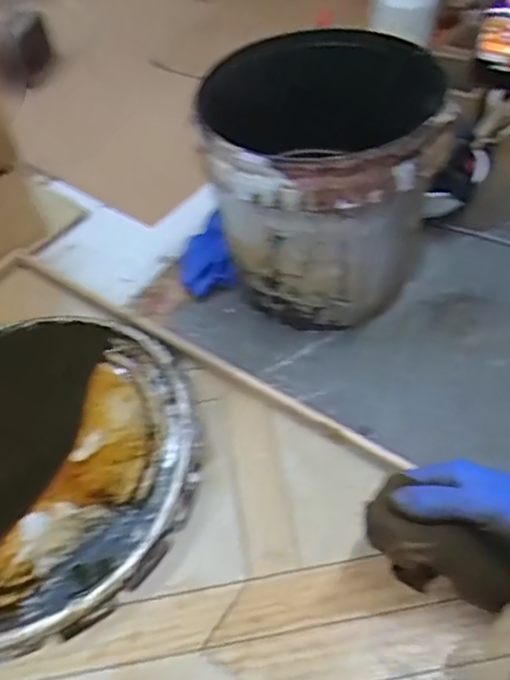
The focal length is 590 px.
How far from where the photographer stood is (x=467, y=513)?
1.193 feet

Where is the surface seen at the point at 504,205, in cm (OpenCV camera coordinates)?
(27.5, -14.9, 65.1)

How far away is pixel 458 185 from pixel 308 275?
0.214 m

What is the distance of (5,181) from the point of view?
25.09 inches

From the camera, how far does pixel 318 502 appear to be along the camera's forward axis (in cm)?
46.4

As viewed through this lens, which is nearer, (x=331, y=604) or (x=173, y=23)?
(x=331, y=604)

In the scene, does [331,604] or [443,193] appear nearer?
[331,604]

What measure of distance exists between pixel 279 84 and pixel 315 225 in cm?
17.0

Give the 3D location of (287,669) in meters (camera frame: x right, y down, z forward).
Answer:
(0.021, 0.218, 0.392)

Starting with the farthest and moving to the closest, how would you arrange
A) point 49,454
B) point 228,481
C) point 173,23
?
point 173,23 → point 49,454 → point 228,481

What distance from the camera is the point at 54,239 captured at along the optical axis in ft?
2.262

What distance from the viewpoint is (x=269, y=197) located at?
0.431 meters

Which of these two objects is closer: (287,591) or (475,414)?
(287,591)

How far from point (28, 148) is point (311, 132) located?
0.486 metres

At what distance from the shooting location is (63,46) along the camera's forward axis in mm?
1227

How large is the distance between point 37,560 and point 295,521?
19.5 centimetres

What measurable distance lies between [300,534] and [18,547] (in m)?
0.213

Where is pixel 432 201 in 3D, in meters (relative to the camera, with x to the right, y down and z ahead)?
(0.187, -0.145, 0.619)

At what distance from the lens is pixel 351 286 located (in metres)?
0.516

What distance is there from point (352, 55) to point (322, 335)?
24.8 cm

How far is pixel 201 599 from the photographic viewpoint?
42.3 cm

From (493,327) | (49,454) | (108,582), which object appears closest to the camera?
(108,582)

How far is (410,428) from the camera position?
501 mm
